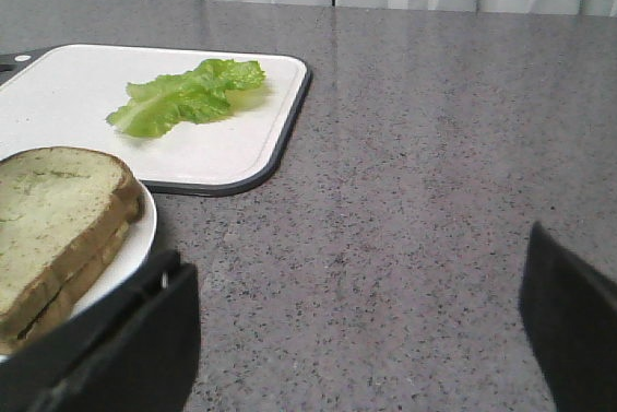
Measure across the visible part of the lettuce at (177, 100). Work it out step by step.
Real size ≈ 14.8 cm
Edges: (108, 122), (263, 74)
Size in pixels = √((263 - 108)² + (122 - 74)²) = 162 px
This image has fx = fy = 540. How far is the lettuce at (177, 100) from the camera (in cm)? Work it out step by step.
Depth = focal length · real size / size in pixels = 540 · 14.8 / 162 = 49.3 cm
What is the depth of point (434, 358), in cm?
30.1
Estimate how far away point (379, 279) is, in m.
0.348
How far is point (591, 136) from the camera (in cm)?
48.7
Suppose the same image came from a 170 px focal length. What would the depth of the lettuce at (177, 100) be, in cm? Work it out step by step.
Depth = focal length · real size / size in pixels = 170 · 14.8 / 162 = 15.5 cm
